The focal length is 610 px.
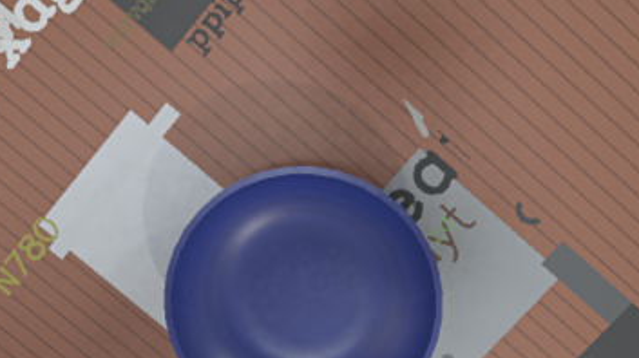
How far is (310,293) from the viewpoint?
28.8cm

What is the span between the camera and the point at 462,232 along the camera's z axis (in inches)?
11.29

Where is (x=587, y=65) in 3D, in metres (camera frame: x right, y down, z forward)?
(0.121, -0.051, 0.277)

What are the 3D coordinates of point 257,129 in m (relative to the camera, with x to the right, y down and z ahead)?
(-0.028, -0.023, 0.286)

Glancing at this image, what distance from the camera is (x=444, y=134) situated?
0.927ft

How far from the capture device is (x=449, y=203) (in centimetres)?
28.6

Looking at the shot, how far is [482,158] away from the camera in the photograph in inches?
11.14

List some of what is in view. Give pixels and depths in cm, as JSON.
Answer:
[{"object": "bowl", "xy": [303, 301], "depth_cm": 28.9}]

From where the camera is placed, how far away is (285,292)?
0.947 ft

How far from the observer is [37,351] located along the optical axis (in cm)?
30.1

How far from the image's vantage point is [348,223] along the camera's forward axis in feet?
0.925
